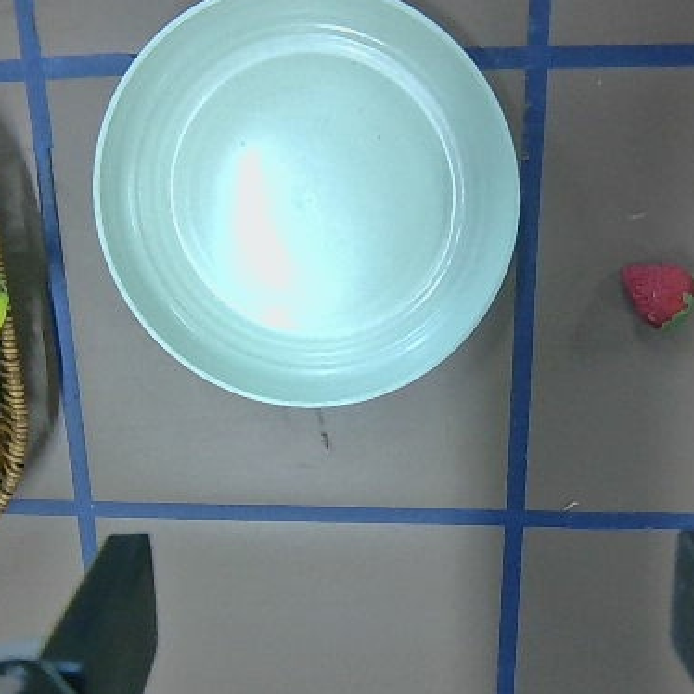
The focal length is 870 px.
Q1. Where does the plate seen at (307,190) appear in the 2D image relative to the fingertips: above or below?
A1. The plate seen at (307,190) appears above the fingertips in the 2D image.

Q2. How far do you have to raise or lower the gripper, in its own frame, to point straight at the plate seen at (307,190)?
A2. Move 2.2 in up.

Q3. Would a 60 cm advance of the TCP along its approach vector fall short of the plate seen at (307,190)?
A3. No.

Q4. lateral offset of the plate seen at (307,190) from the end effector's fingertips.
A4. About 1.5 in left.

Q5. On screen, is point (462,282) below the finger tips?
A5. No.

